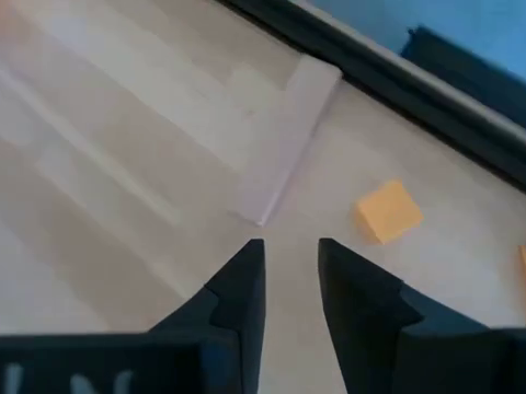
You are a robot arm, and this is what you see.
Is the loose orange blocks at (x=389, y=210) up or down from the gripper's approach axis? down
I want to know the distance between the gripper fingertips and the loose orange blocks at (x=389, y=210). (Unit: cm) 12.2 centimetres
